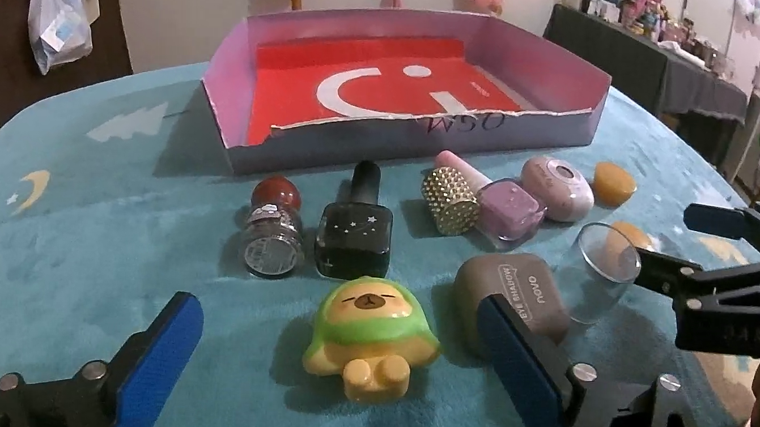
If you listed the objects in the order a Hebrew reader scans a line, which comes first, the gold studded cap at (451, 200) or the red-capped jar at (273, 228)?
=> the gold studded cap
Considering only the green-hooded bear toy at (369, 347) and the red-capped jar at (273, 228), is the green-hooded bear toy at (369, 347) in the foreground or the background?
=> the foreground
